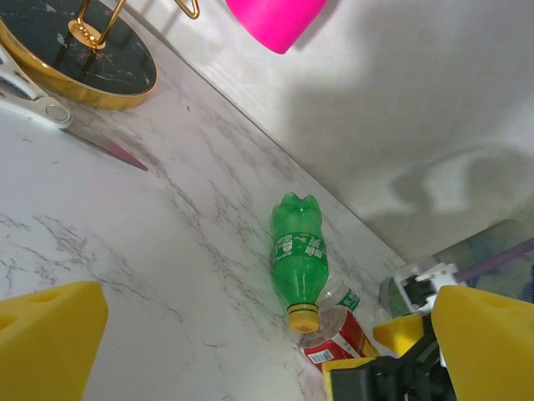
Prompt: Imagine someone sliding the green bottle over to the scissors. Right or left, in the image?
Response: left

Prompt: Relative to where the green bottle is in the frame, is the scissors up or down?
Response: up

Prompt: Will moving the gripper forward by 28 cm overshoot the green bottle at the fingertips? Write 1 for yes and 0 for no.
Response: 1

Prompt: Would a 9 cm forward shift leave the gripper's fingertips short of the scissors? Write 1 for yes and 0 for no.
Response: 1

